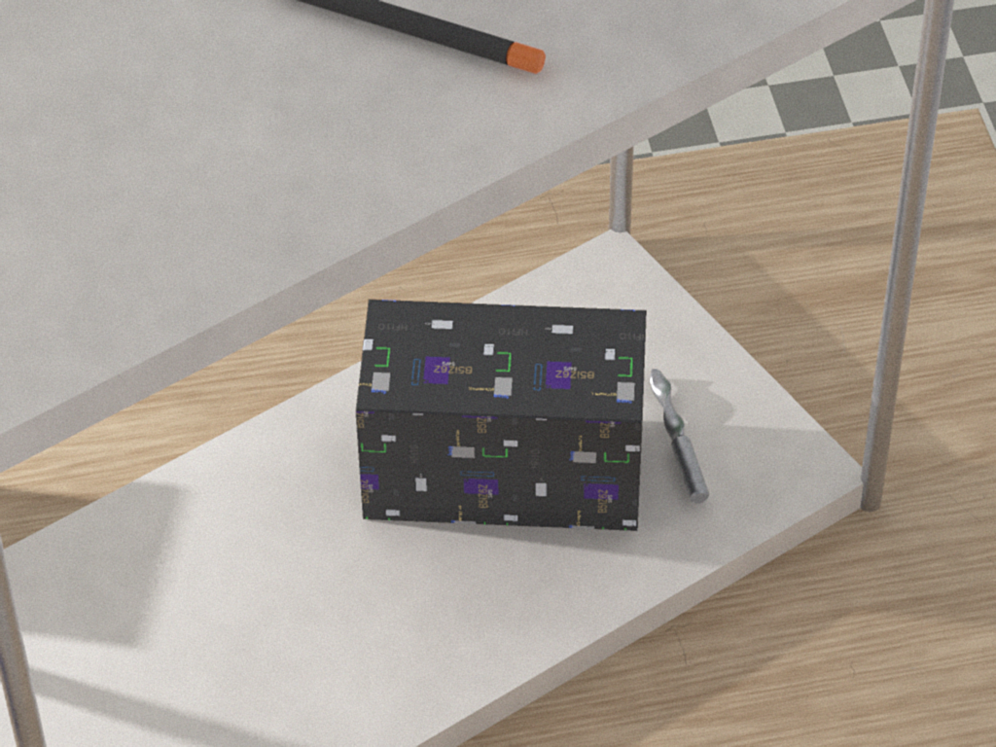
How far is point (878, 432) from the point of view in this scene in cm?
130.6

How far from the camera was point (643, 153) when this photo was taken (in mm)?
2625

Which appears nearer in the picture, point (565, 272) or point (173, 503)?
point (173, 503)

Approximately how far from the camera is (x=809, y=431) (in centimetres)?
135.6

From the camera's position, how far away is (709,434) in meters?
1.355

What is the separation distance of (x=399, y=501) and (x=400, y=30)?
0.300 meters

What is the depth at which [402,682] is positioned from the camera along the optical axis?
1270mm

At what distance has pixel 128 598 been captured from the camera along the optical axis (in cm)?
129.9

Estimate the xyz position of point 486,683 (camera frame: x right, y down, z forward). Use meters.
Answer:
(-0.005, 0.130, 1.269)

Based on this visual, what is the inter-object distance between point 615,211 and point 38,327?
0.487 meters

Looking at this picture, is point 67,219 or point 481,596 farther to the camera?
point 481,596

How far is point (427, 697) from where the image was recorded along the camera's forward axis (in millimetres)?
1264

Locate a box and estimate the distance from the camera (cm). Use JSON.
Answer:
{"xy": [501, 414], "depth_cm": 126.5}

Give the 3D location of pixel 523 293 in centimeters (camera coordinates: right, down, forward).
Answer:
(1.2, -3.7, 141.1)

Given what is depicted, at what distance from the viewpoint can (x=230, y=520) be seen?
52.19 inches

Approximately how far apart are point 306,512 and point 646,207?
0.254 m

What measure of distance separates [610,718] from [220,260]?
357 mm

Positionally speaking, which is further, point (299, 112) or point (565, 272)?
point (565, 272)
